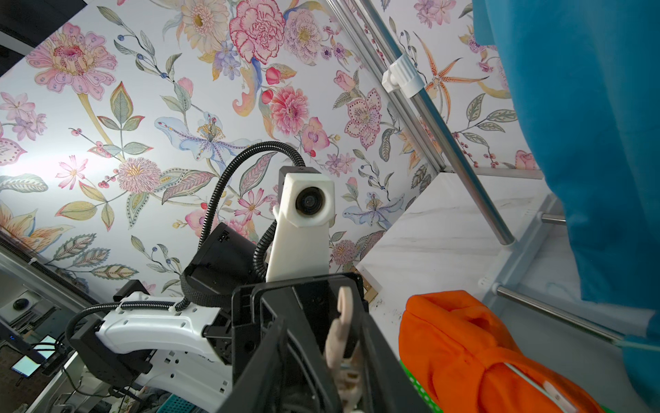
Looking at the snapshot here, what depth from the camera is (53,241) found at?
58.7cm

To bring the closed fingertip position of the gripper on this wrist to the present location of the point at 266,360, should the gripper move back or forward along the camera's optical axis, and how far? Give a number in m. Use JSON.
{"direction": "back", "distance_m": 0.024}

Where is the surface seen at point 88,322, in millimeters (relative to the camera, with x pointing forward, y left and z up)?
(304, 308, -153)

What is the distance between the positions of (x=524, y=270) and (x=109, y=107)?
961mm

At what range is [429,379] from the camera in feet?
1.003

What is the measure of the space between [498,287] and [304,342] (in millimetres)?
412

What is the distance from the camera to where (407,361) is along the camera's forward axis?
1.106 ft

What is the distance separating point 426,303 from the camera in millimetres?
358

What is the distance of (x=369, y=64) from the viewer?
0.729 meters

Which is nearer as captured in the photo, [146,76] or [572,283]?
[572,283]

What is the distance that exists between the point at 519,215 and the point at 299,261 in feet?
1.777

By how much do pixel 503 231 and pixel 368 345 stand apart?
0.424m

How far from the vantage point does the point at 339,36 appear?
2.311 ft

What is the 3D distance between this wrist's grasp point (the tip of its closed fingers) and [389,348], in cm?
3.0

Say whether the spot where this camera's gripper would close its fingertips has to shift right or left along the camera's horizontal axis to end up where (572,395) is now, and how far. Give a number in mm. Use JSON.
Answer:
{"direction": "right", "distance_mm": 226}

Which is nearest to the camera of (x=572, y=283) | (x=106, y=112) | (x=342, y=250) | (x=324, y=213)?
(x=324, y=213)

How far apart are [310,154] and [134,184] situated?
49.0 centimetres

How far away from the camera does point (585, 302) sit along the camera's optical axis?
329mm

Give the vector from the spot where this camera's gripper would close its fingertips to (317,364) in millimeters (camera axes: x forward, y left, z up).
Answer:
(4, 3, -16)

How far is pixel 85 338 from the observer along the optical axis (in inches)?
11.40

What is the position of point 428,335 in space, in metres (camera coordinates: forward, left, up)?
(0.329, -0.152, -0.183)

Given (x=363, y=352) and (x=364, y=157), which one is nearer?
(x=363, y=352)

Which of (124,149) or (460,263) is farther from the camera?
(124,149)

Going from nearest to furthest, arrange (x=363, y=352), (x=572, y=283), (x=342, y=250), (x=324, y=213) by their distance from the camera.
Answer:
(x=363, y=352) → (x=324, y=213) → (x=572, y=283) → (x=342, y=250)

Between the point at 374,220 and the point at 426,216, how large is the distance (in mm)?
193

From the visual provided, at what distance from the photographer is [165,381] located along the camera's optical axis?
350 mm

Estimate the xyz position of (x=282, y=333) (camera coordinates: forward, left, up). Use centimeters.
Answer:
(8.7, 1.5, -4.8)
